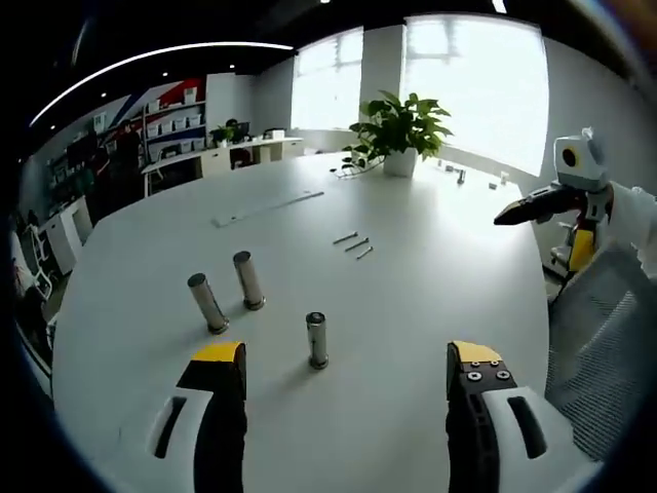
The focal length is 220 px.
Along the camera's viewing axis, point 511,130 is 1.5 meters out.
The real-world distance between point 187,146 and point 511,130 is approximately 5.5 meters.
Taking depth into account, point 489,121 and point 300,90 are 3.3 meters apart.
